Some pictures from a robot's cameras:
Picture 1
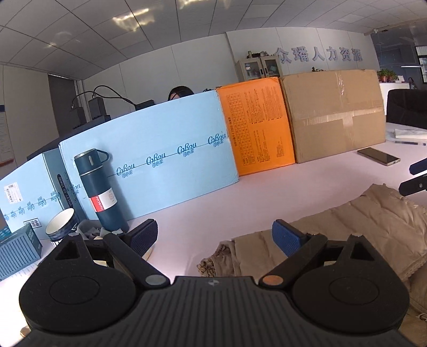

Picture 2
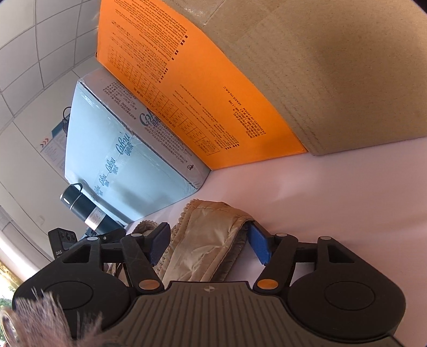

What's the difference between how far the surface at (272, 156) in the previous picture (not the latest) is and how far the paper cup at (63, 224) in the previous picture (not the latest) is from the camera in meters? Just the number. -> 0.199
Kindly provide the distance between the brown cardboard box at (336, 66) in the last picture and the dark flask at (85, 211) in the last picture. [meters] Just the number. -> 0.607
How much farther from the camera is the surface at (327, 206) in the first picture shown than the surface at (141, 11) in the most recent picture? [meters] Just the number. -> 0.206
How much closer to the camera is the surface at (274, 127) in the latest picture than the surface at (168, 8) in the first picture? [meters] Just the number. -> 1.904
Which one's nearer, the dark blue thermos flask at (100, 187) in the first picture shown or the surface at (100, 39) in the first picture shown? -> dark blue thermos flask at (100, 187) in the first picture shown
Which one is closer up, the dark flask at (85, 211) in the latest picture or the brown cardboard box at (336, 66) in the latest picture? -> brown cardboard box
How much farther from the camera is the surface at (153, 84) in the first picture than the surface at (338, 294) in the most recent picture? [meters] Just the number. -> 3.716
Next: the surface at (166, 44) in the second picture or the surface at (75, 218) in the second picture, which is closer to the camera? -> surface at (166, 44) in the second picture
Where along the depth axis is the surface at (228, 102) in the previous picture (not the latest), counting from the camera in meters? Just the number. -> 0.572
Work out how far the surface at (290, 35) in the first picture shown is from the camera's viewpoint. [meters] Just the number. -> 3.546
